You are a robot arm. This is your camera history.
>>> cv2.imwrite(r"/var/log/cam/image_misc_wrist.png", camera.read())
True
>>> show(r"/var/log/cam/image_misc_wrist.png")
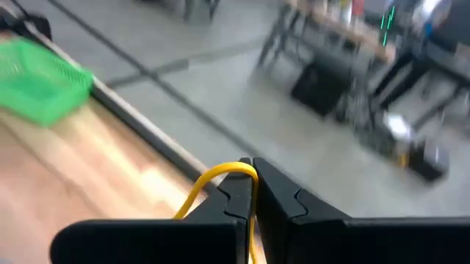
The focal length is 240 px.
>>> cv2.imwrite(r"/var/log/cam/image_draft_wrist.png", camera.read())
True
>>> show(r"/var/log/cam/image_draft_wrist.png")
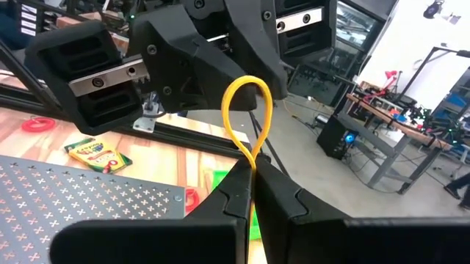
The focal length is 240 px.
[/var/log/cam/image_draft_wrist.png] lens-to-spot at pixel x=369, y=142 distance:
335 cm
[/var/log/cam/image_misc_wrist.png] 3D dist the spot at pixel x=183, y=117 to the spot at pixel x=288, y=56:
203 cm
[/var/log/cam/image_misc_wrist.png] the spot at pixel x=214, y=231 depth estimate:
3 cm
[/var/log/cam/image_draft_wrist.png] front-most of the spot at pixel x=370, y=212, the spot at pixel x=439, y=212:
The spot at pixel x=370, y=212
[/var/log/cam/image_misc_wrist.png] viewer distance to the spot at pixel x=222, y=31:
342 cm
